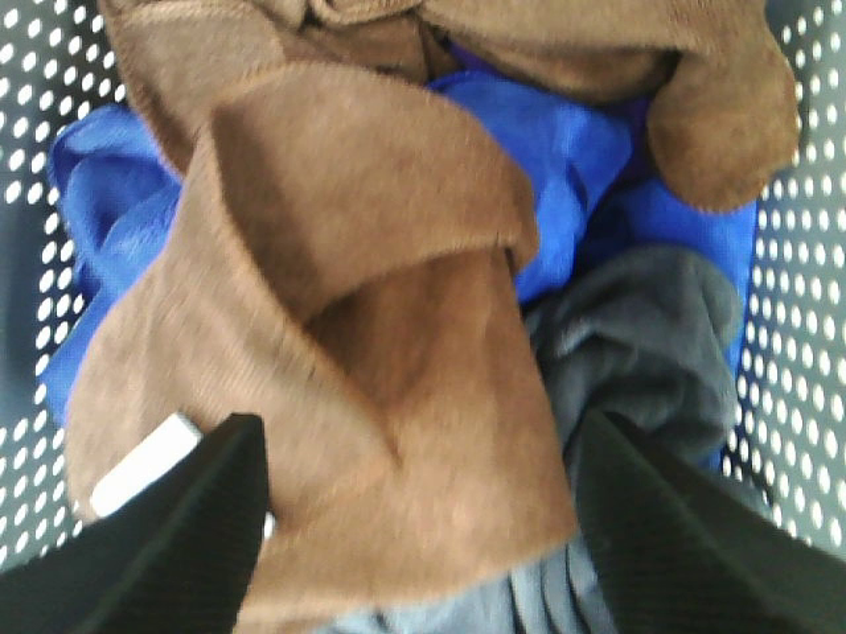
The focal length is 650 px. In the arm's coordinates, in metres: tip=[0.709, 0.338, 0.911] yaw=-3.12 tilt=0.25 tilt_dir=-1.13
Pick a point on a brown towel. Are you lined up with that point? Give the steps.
Brown towel: pixel (327, 293)
Spot straight below the gripper: (436, 383)
Offset right in the image ≈ -0.026 m
Offset up in the image ≈ 0.025 m
Image right, in the arm's axes = (cos(yaw), sin(yaw)) = (cos(-3.12), sin(-3.12)) = (-1.000, -0.022)
Image up, in the arm's axes = (-sin(yaw), cos(yaw)) = (0.022, -1.000)
Move = offset right × image right + offset up × image up = -0.026 × (-1.000, -0.022) + 0.025 × (0.022, -1.000) = (0.027, -0.024) m
Target = tip + move = (0.709, 0.338) + (0.027, -0.024) = (0.736, 0.314) m
Length of the move = √(0.027² + (-0.024)²) = 0.036 m
Lined up (within 0.02 m)? 0.036 ≥ 0.02, so no
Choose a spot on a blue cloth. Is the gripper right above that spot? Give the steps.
Blue cloth: pixel (110, 177)
Spot straight below the gripper: (436, 383)
Offset right in the image ≈ -0.114 m
Offset up in the image ≈ 0.053 m
Image right, in the arm's axes = (cos(yaw), sin(yaw)) = (cos(-3.12), sin(-3.12)) = (-1.000, -0.022)
Image up, in the arm's axes = (-sin(yaw), cos(yaw)) = (0.022, -1.000)
Move = offset right × image right + offset up × image up = -0.114 × (-1.000, -0.022) + 0.053 × (0.022, -1.000) = (0.115, -0.050) m
Target = tip + move = (0.709, 0.338) + (0.115, -0.050) = (0.824, 0.288) m
Length of the move = √(0.115² + (-0.050)²) = 0.125 m
Lined up (within 0.02 m)? 0.125 ≥ 0.02, so no
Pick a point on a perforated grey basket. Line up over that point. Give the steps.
Perforated grey basket: pixel (785, 448)
Spot straight below the gripper: (436, 383)
Offset right in the image ≈ 0.106 m
Offset up in the image ≈ -0.026 m
Image right, in the arm's axes = (cos(yaw), sin(yaw)) = (cos(-3.12), sin(-3.12)) = (-1.000, -0.022)
Image up, in the arm's axes = (-sin(yaw), cos(yaw)) = (0.022, -1.000)
Move = offset right × image right + offset up × image up = 0.106 × (-1.000, -0.022) + (-0.026) × (0.022, -1.000) = (-0.107, 0.024) m
Target = tip + move = (0.709, 0.338) + (-0.107, 0.024) = (0.602, 0.362) m
Length of the move = √((-0.107)² + 0.024²) = 0.110 m
Already lined up (within 0.02 m)? 0.110 ≥ 0.02, so no
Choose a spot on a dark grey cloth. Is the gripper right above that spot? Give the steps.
Dark grey cloth: pixel (629, 342)
Spot straight below the gripper: (436, 383)
Offset right in the image ≈ 0.061 m
Offset up in the image ≈ 0.003 m
Image right, in the arm's axes = (cos(yaw), sin(yaw)) = (cos(-3.12), sin(-3.12)) = (-1.000, -0.022)
Image up, in the arm's axes = (-sin(yaw), cos(yaw)) = (0.022, -1.000)
Move = offset right × image right + offset up × image up = 0.061 × (-1.000, -0.022) + 0.003 × (0.022, -1.000) = (-0.061, -0.004) m
Target = tip + move = (0.709, 0.338) + (-0.061, -0.004) = (0.648, 0.334) m
Length of the move = √((-0.061)² + (-0.004)²) = 0.061 m
Lined up (within 0.02 m)? 0.061 ≥ 0.02, so no
